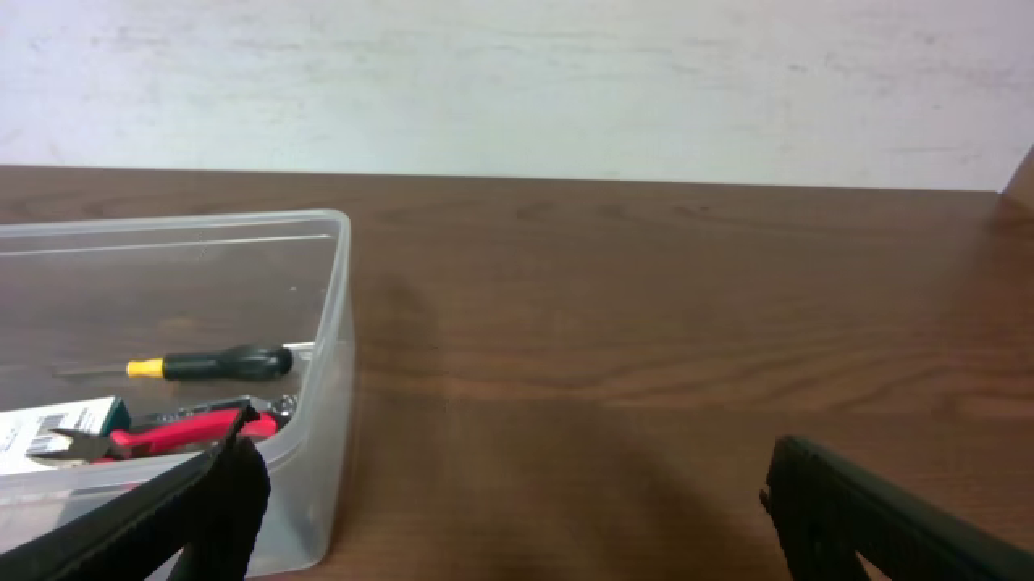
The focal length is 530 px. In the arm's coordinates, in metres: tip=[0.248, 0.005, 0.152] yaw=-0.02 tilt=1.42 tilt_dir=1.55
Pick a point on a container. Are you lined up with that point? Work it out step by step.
Container: at (126, 289)
Where the gripper would land if it went straight down: below the image
Error right in the image ≈ -0.240 m
Error up in the image ≈ 0.207 m
Image right, in the arm's axes = (cos(yaw), sin(yaw)) = (cos(-0.02), sin(-0.02)) = (1.000, -0.020)
Image up, in the arm's axes = (-sin(yaw), cos(yaw)) = (0.020, 1.000)
Move = error right × image right + error up × image up = -0.240 × (1.000, -0.020) + 0.207 × (0.020, 1.000) = (-0.236, 0.212) m
Goal = tip + move = (0.248, 0.005) + (-0.236, 0.212) = (0.012, 0.217) m
Distance to move = √((-0.236)² + 0.212²) = 0.317 m
Lined up (within 0.02 m)? 0.317 ≥ 0.02, so no
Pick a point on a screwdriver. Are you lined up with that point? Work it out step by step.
Screwdriver: at (249, 362)
Where the gripper would land if it went straight down: below the image
Error right in the image ≈ -0.167 m
Error up in the image ≈ 0.188 m
Image right, in the arm's axes = (cos(yaw), sin(yaw)) = (cos(-0.02), sin(-0.02)) = (1.000, -0.020)
Image up, in the arm's axes = (-sin(yaw), cos(yaw)) = (0.020, 1.000)
Move = error right × image right + error up × image up = -0.167 × (1.000, -0.020) + 0.188 × (0.020, 1.000) = (-0.163, 0.191) m
Goal = tip + move = (0.248, 0.005) + (-0.163, 0.191) = (0.085, 0.196) m
Distance to move = √((-0.163)² + 0.191²) = 0.251 m
Lined up (within 0.02 m)? 0.251 ≥ 0.02, so no
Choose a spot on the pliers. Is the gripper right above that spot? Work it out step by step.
Pliers: at (123, 444)
Where the gripper would land if it went straight down: below the image
Error right in the image ≈ -0.187 m
Error up in the image ≈ 0.105 m
Image right, in the arm's axes = (cos(yaw), sin(yaw)) = (cos(-0.02), sin(-0.02)) = (1.000, -0.020)
Image up, in the arm's axes = (-sin(yaw), cos(yaw)) = (0.020, 1.000)
Move = error right × image right + error up × image up = -0.187 × (1.000, -0.020) + 0.105 × (0.020, 1.000) = (-0.185, 0.109) m
Goal = tip + move = (0.248, 0.005) + (-0.185, 0.109) = (0.063, 0.114) m
Distance to move = √((-0.185)² + 0.109²) = 0.215 m
Lined up (within 0.02 m)? 0.215 ≥ 0.02, so no
